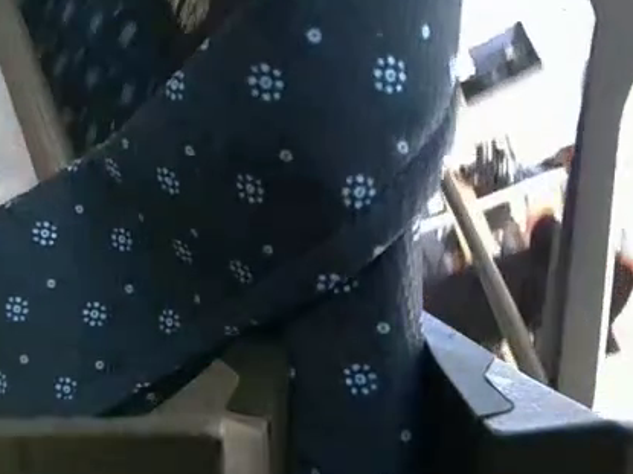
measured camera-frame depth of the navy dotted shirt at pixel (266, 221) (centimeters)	8.6
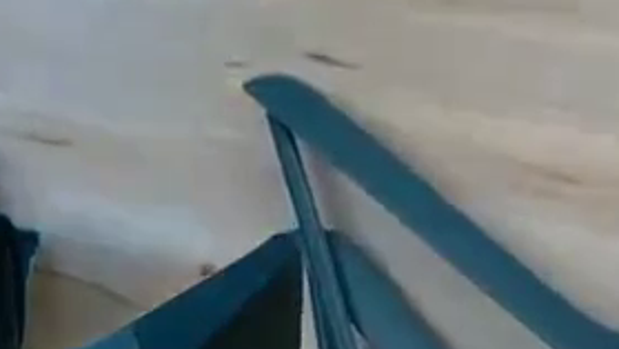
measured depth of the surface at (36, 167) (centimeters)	42.5
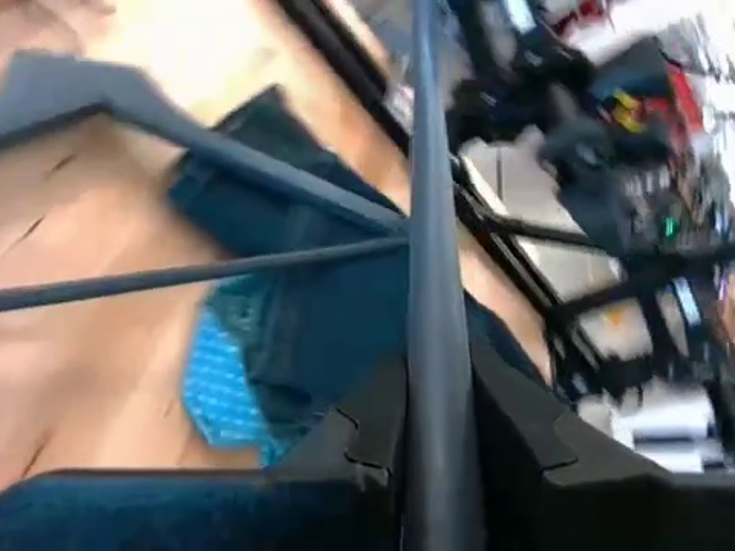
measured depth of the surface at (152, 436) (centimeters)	25.4
